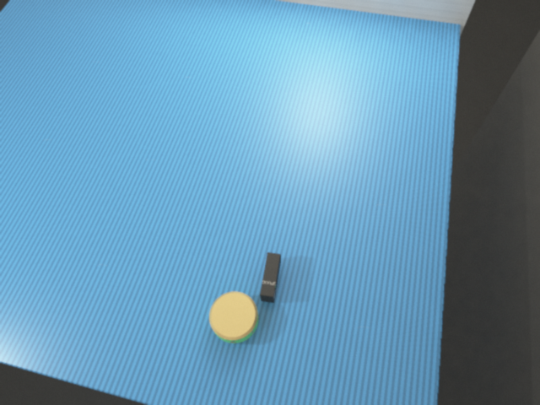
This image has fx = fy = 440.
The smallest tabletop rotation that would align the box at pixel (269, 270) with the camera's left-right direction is 81°.
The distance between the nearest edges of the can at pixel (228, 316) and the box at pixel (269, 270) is 1.4 centimeters.
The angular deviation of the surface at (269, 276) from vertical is 90°.
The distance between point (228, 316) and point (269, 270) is 10.9 centimeters.
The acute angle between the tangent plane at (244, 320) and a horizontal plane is 0°.
